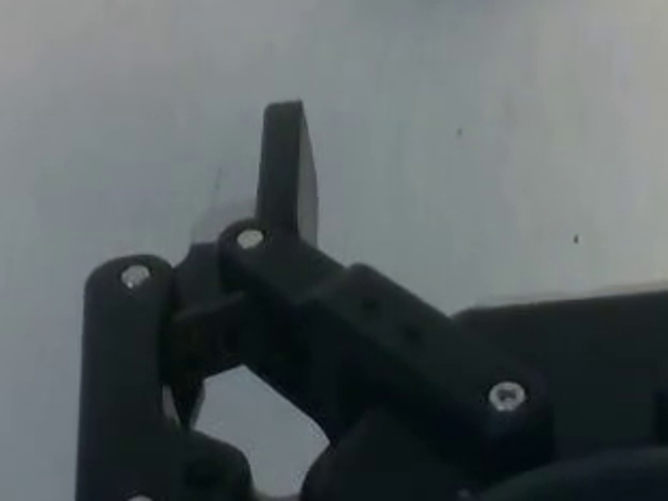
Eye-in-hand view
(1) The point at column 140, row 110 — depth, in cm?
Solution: Roughly 42.3 centimeters.
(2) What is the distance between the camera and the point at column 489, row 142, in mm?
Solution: Roughly 424 millimeters from the viewpoint.
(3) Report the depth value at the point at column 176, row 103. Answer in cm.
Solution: Roughly 42.1 centimeters from the viewpoint.
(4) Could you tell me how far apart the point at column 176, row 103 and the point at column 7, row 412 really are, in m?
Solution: roughly 0.147 meters
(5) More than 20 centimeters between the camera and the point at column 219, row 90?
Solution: yes
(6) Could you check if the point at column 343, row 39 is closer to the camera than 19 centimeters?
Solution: no
